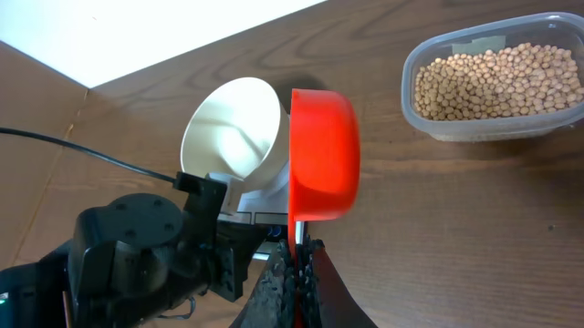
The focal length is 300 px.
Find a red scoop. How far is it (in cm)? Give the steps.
Position in the image: (325, 156)
Endpoints: (290, 172), (359, 174)
Size in the image = √((359 − 290)² + (174 − 172)²) = 69 px
Real size ≈ 2.3 cm
Depth = focal length × real size ÷ size in the image = 300 × 2.3 ÷ 69 = 10.0 cm
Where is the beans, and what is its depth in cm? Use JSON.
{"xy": [497, 81], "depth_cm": 29.9}
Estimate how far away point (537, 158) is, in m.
0.299
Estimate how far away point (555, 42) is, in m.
0.283
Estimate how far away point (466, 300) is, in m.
0.286
